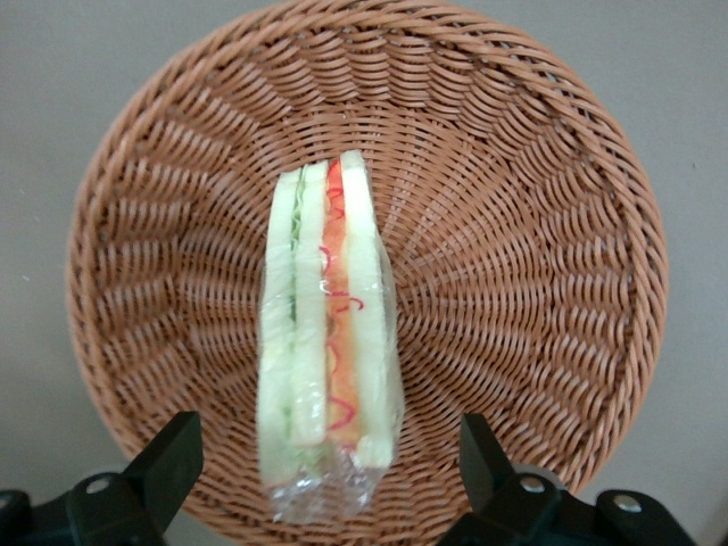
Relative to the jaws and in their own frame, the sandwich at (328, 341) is 0.1 inches left, 1.1 inches up and 0.3 inches forward.
